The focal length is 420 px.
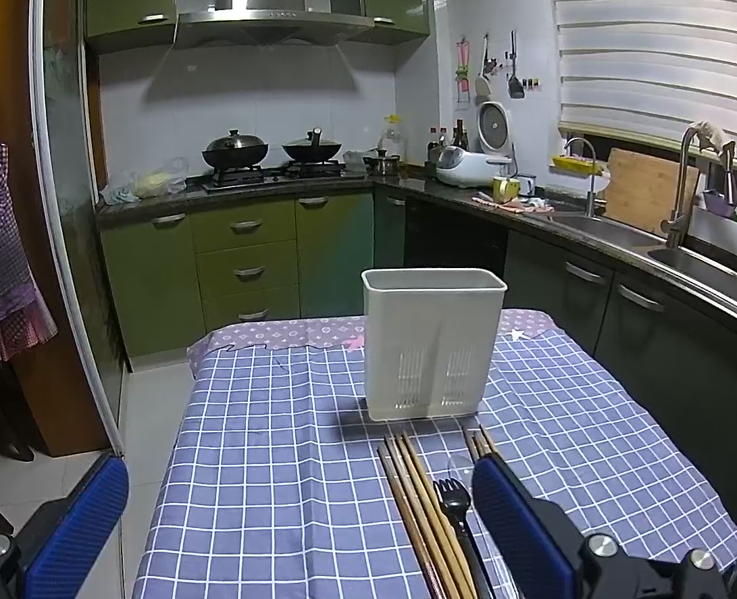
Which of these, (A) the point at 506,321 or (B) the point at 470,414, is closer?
(B) the point at 470,414

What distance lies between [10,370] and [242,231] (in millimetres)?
1129

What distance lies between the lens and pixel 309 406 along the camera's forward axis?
0.47 metres

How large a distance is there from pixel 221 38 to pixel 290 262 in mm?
1244

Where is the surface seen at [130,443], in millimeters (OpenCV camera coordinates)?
(-888, 535, 1311)

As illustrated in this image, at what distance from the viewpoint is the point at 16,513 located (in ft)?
2.88

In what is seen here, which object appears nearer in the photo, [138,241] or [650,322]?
[650,322]

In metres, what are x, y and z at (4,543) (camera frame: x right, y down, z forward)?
(-0.070, 0.047, 0.047)

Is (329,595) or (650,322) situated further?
(650,322)

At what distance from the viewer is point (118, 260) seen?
1.54 meters

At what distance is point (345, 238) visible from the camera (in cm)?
200.3

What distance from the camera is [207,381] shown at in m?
0.51

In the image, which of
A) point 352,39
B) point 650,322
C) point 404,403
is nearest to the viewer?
point 404,403

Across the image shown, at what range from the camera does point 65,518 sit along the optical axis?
0.207ft

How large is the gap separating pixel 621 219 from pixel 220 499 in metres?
1.53

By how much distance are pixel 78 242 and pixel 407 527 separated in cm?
143.7

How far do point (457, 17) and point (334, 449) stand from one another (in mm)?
2306

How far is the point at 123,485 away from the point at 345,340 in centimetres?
53.7

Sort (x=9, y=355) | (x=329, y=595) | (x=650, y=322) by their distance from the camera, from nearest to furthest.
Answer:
(x=329, y=595)
(x=650, y=322)
(x=9, y=355)

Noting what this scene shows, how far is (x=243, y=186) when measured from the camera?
1.74 meters

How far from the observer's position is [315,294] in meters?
2.05

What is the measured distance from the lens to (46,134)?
827 millimetres

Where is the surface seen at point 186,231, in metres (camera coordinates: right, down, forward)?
(-0.763, -0.306, 1.641)
